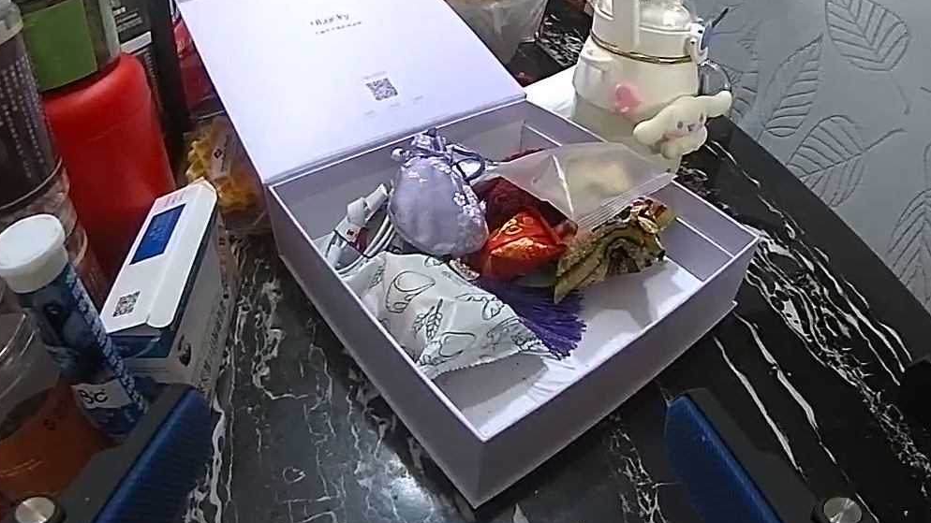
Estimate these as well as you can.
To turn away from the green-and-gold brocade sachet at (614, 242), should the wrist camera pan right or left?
left

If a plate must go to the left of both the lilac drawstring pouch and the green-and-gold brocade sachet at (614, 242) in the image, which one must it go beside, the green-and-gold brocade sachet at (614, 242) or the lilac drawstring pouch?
the lilac drawstring pouch

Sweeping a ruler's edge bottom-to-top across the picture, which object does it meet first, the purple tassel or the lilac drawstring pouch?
the purple tassel

